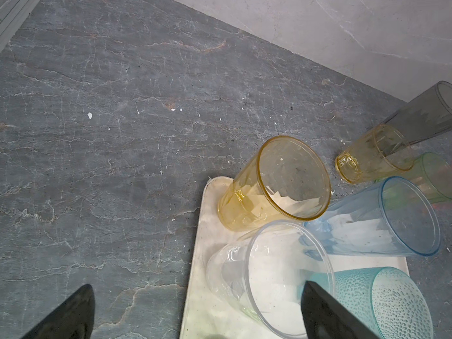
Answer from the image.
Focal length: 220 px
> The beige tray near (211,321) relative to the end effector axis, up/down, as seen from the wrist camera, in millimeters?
Down by 187 millimeters
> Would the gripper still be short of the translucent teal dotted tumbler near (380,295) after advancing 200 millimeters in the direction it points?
No
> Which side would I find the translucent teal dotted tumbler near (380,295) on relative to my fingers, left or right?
Right
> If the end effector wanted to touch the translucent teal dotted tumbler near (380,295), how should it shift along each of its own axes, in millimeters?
Right by 183 millimeters, down by 113 millimeters, forward by 83 millimeters
